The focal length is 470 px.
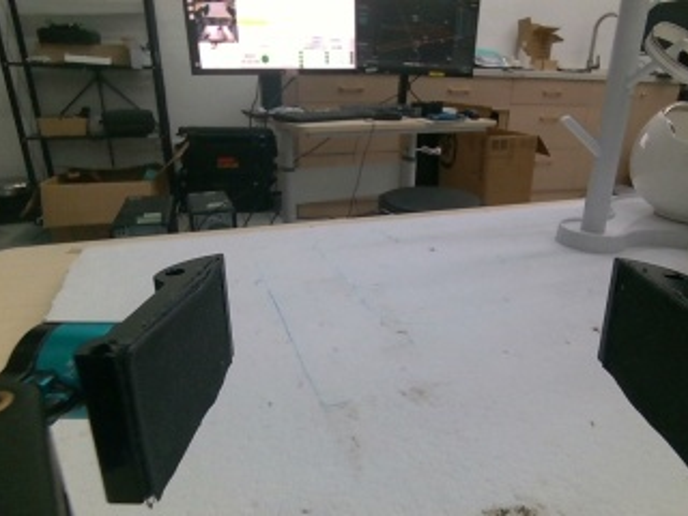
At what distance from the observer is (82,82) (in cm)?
240.5

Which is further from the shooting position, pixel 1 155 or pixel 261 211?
pixel 1 155

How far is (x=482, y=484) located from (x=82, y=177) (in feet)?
7.805

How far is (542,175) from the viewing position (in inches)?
91.98

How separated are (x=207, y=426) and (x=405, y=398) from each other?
89mm

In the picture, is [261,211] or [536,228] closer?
[536,228]

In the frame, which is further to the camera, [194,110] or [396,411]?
[194,110]

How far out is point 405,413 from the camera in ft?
0.683

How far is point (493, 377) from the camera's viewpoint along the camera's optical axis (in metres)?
0.237

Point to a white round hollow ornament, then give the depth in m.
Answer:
(684, 162), 0.403 m

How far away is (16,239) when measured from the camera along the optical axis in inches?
82.48

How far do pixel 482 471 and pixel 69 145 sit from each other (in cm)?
270.6

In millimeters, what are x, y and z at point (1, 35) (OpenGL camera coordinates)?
(-1532, 998, -2169)

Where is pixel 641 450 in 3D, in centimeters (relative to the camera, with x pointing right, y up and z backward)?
(12.3, -7.9, -18.4)

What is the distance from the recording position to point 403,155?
1.935 meters

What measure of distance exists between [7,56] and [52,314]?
2648mm

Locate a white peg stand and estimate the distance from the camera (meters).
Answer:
[609,119], 0.378 meters

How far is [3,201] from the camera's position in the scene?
92.00 inches

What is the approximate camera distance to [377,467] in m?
0.177
